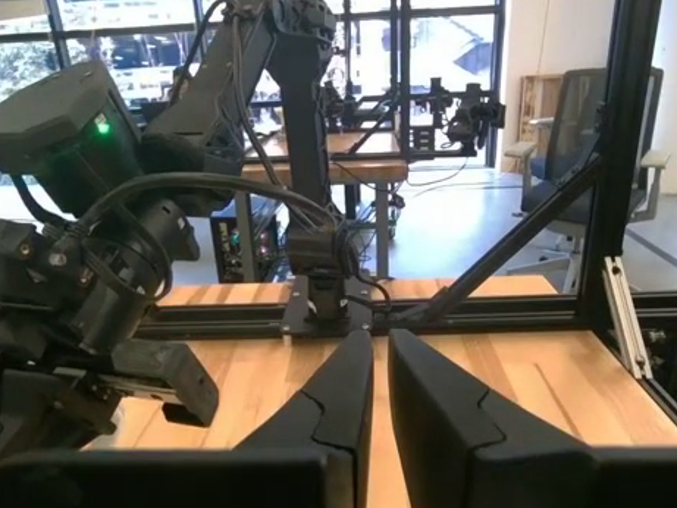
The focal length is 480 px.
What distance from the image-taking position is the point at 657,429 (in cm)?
46.1

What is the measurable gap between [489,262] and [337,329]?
21.9cm

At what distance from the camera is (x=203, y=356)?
632 millimetres

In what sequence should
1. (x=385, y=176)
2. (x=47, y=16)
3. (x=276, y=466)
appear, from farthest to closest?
(x=47, y=16) → (x=385, y=176) → (x=276, y=466)

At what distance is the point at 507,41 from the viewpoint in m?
3.885

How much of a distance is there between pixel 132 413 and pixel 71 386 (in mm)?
340

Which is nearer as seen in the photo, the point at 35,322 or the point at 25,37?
the point at 35,322

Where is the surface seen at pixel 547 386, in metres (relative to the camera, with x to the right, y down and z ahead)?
(0.236, 0.150, 0.533)

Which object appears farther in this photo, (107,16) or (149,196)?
(107,16)

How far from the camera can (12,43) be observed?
423.1 centimetres

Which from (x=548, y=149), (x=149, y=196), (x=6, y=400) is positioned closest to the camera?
(x=6, y=400)

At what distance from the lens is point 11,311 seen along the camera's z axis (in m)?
0.236

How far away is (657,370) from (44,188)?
74.5 cm

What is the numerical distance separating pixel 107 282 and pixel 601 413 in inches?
19.09

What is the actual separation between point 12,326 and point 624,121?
23.75 inches

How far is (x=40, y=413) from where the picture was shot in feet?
0.731

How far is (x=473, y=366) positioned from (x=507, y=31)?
400.4 centimetres

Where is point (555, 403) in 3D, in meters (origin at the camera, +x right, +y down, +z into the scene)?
(0.233, 0.160, 0.506)

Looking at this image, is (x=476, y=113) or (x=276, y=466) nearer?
(x=276, y=466)

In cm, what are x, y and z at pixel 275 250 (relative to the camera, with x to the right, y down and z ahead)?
(-31.4, -1.8, 237.8)

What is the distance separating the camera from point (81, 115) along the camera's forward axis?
0.236 m

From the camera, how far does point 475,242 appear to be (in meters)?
3.074

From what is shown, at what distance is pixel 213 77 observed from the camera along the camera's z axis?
1.245 ft
